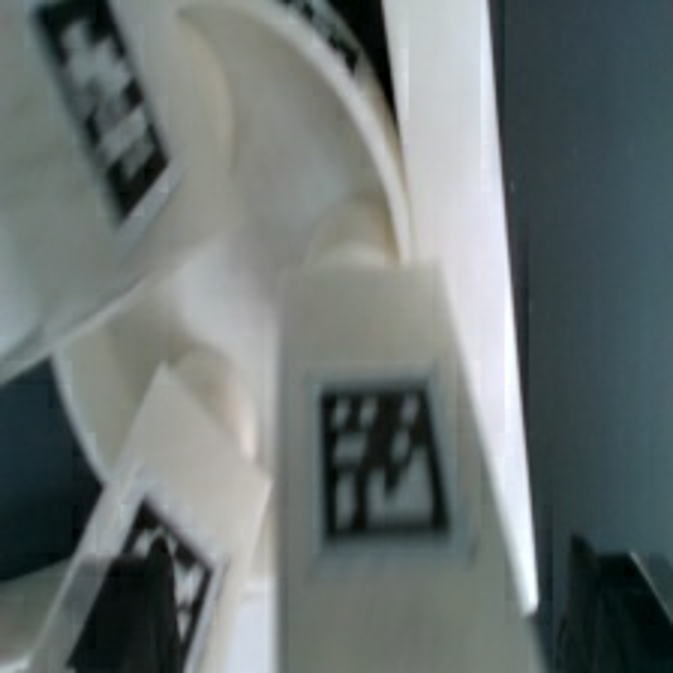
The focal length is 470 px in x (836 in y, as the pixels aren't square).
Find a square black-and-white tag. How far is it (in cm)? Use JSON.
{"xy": [383, 479], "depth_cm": 7.6}
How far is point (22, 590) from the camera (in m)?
0.20
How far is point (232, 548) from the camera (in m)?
0.13
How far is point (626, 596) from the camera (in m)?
0.07
